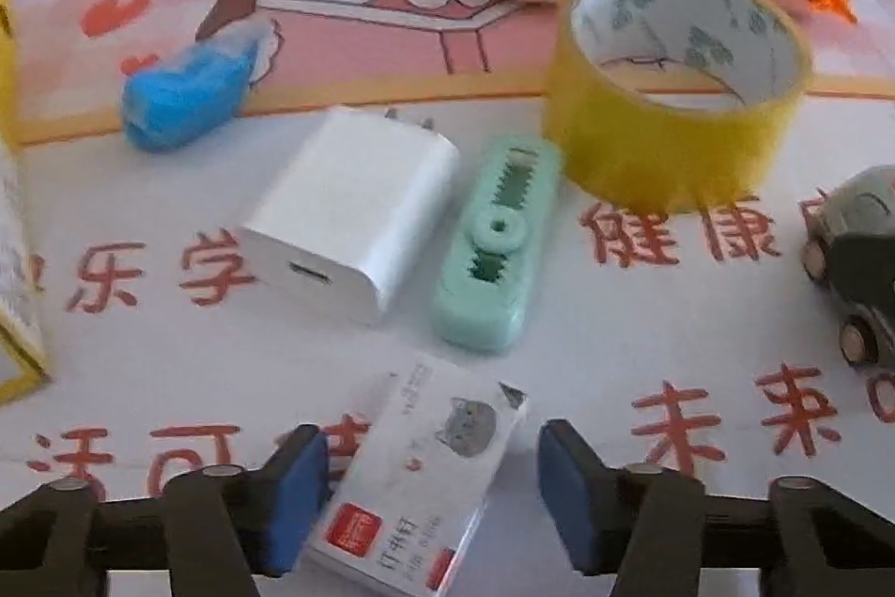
Operator: For someone standing behind the camera and looking the same way, is the worktop located at x=718, y=374 to their right or left?
Robot: right
Operator: Is pulling the yellow tape roll located at x=676, y=83 to the right in the photo a way to move it away from the mint-green correction tape located at x=498, y=261?
Robot: yes
Operator: If the yellow tape roll located at x=676, y=83 shifted slightly right in the frame, would the horizontal distance between the yellow tape roll located at x=676, y=83 and the mint-green correction tape located at x=498, y=261 shrink?
Robot: no
Operator: Reading the photo right to left like a line of Arabic text, do you come to the worktop located at x=718, y=374 before or after the photo's centre?
Robot: before
